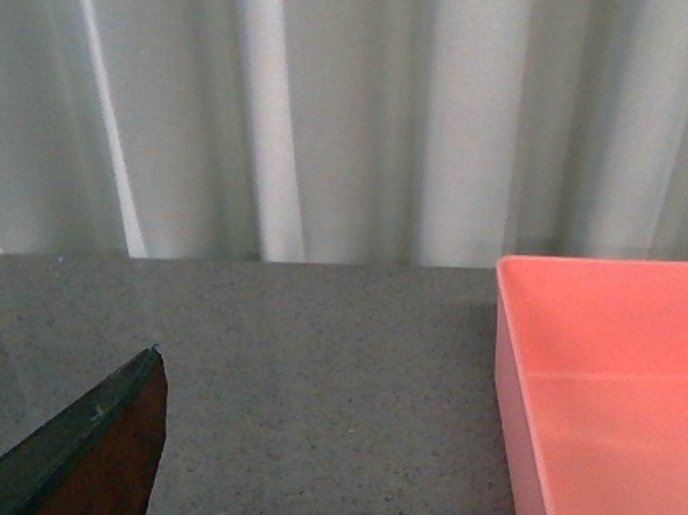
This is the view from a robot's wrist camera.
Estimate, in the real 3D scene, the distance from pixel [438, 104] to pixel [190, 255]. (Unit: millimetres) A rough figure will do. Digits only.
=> 300
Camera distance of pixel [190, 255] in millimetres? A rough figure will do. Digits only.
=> 687
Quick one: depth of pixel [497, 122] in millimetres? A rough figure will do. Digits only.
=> 569
